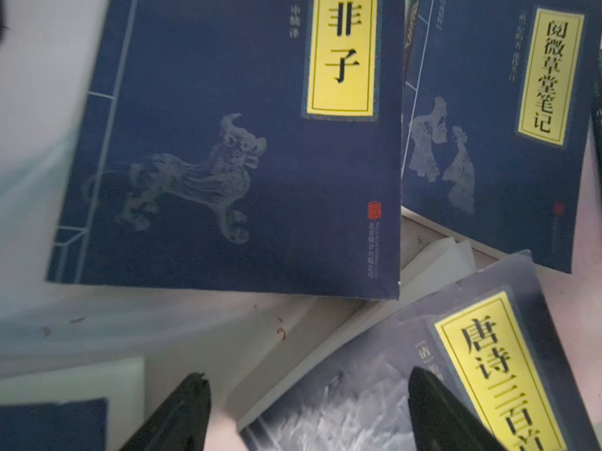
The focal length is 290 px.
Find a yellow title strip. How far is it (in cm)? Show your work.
Location: (499, 377)
Edge pixels: (469, 396), (536, 370)
Span in pixels = sqrt((536 - 469)^2 + (396 - 370)^2) = 72 px
Actual span: about 3.0 cm
Depth = focal length * actual span / span in pixels = 290 * 3.0 / 72 = 12.1 cm
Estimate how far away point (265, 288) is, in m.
0.12
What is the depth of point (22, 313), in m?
0.10
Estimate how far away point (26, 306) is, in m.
0.10
